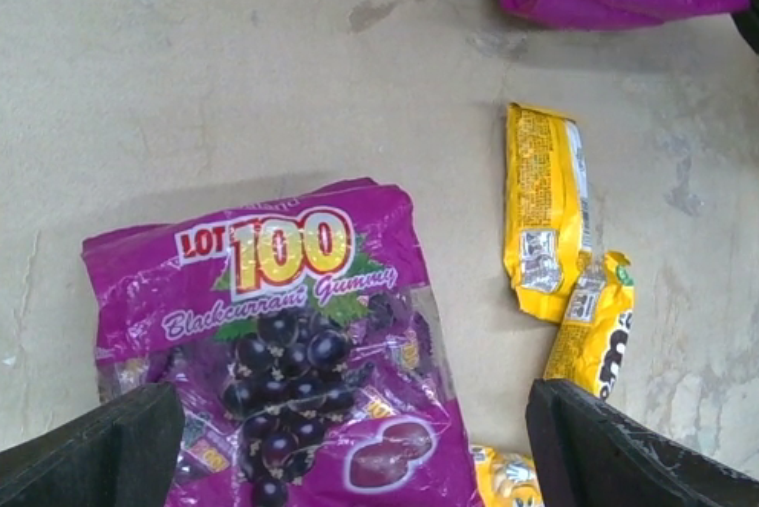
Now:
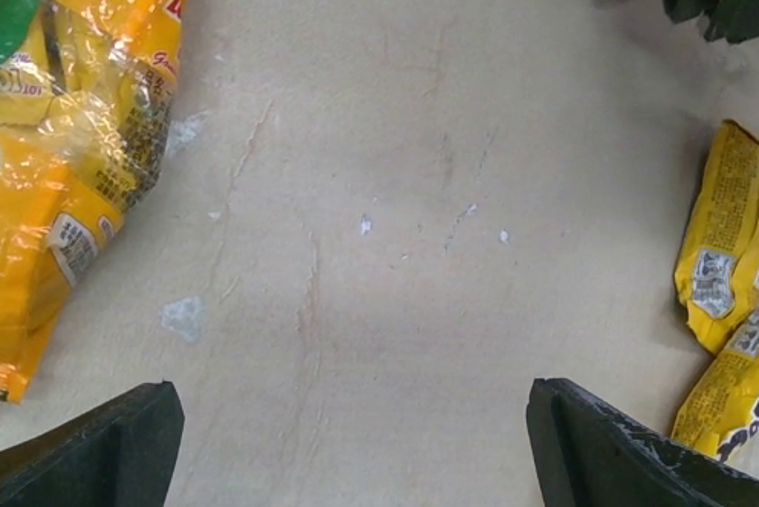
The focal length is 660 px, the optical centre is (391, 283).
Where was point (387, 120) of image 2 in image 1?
[166, 210]
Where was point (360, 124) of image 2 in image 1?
[138, 224]
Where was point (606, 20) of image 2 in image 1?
[370, 40]
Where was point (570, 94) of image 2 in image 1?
[350, 124]
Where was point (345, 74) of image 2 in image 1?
[108, 180]
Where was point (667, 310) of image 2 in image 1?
[504, 298]
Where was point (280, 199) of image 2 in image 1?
[75, 323]
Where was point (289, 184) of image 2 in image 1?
[80, 305]
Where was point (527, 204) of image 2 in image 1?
hidden
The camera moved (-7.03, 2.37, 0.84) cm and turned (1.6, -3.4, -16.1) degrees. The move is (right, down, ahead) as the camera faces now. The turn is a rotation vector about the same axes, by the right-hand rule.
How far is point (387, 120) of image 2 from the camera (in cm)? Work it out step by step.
Same point in image 1: (166, 210)
Lens distortion: small
With the camera's turn undone = (166, 210) rotated by (-1.6, 3.4, 16.1) degrees = (235, 177)
Disparity in x = 235 - 387 = -152 px
Pixels from centre = 235 - 391 = -156 px
Depth = (focal length * move right - pixels from centre * move ahead) / disparity = (660 * (-7.03) - (-156) * 0.84) / (-152) = (-4639.8 - (-131.04)) / (-152) = -4508.76 / (-152) = 29.7 cm
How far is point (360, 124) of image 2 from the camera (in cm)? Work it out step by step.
Same point in image 1: (138, 224)
Lens distortion: small
With the camera's turn undone = (138, 224) rotated by (-1.6, 3.4, 16.1) degrees = (205, 182)
Disparity in x = 205 - 360 = -155 px
Pixels from centre = 205 - 391 = -186 px
Depth = (focal length * move right - pixels from centre * move ahead) / disparity = (660 * (-7.03) - (-186) * 0.84) / (-155) = (-4639.8 - (-156.24)) / (-155) = -4483.56 / (-155) = 28.9 cm
